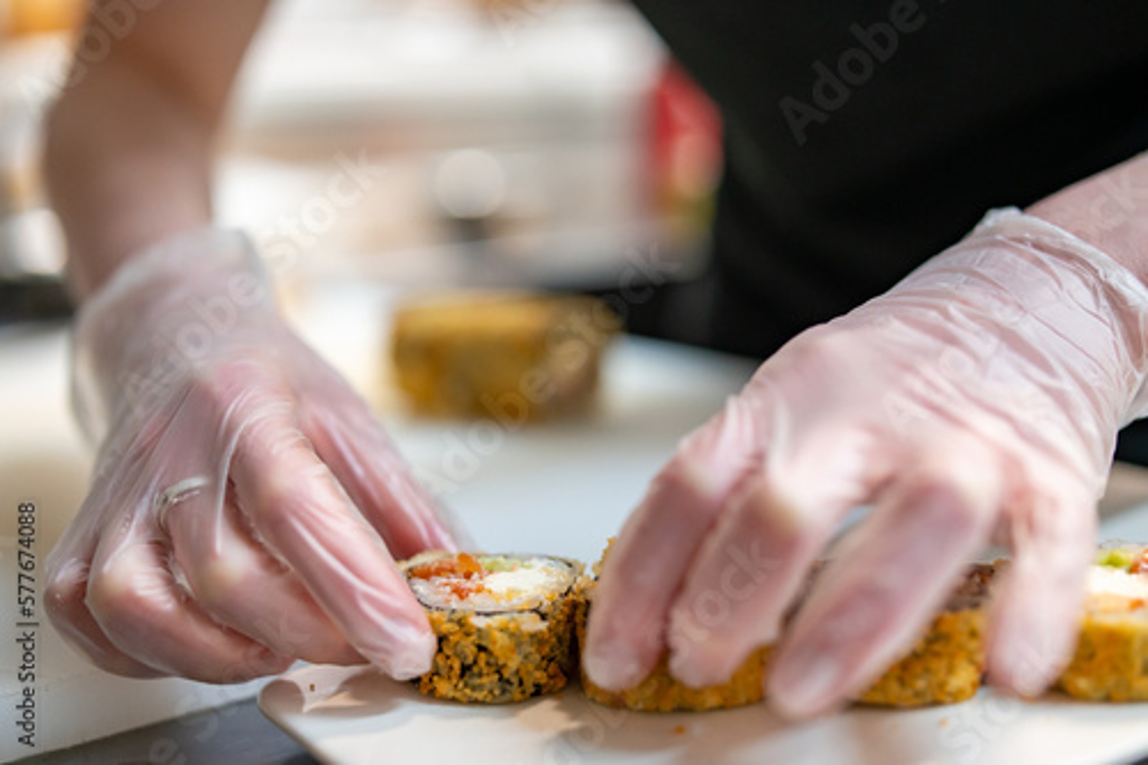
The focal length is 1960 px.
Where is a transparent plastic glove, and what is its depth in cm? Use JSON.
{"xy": [230, 488], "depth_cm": 58.4}
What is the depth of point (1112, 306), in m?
0.576
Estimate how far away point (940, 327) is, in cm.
55.2
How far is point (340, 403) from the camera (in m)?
0.651
